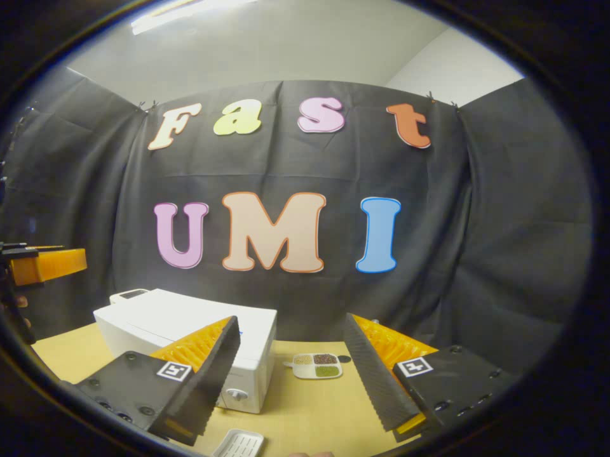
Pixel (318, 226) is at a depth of 72.2 centimeters.
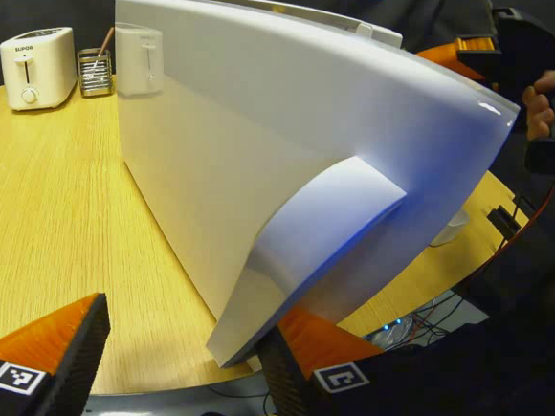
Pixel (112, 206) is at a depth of 31.5 centimeters.
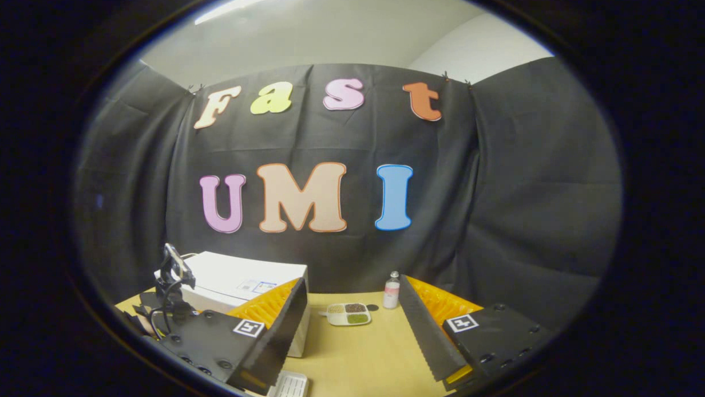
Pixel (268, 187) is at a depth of 72.5 centimeters.
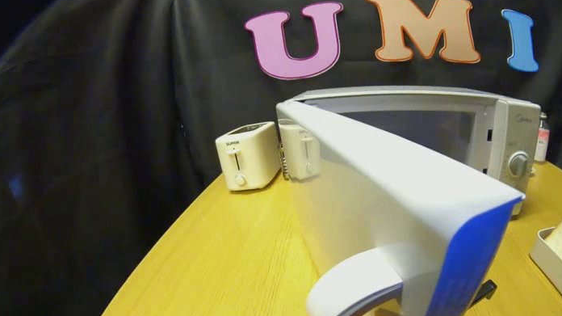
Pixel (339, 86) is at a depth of 77.7 centimeters.
